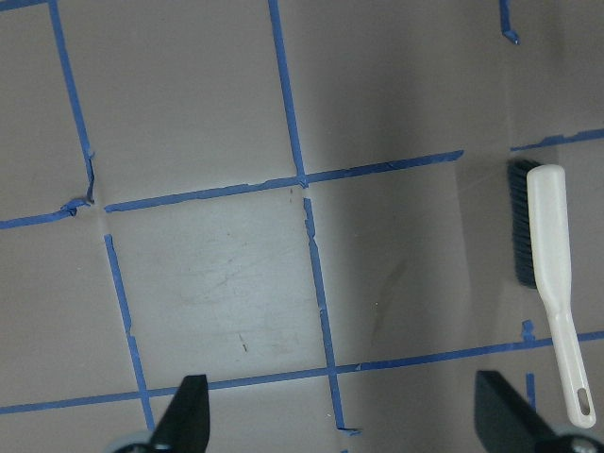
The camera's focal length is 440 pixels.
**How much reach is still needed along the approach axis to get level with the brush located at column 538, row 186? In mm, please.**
About 296 mm.

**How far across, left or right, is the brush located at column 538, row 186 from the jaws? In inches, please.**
Right 8.8 in.

